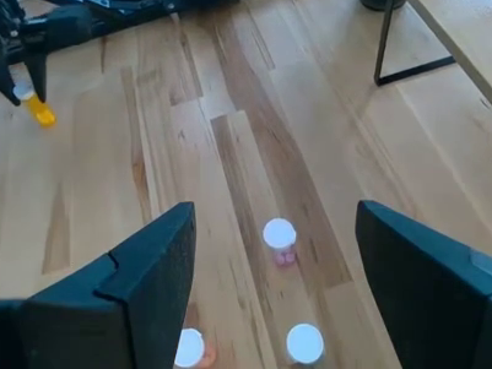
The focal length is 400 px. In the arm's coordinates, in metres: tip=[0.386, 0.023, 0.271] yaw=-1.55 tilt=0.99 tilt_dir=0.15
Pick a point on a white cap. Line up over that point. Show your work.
White cap: pixel (303, 338)
Going straight down, the gripper lands at: (314, 348)
Error right in the picture ≈ -0.007 m
Error up in the picture ≈ 0.007 m
Picture right, in the arm's axes = (cos(yaw), sin(yaw)) = (cos(-1.55), sin(-1.55)) = (0.021, -1.000)
Picture up, in the arm's axes = (-sin(yaw), cos(yaw)) = (1.000, 0.021)
Move = error right · picture right + error up · picture up = -0.007 · (0.021, -1.000) + 0.007 · (1.000, 0.021) = (0.007, 0.007) m
New position = tip + move = (0.386, 0.023) + (0.007, 0.007) = (0.393, 0.030) m
Distance to move = √(0.007² + 0.007²) = 0.010 m
Already lined up (within 0.02 m)? 0.010 < 0.02, so yes
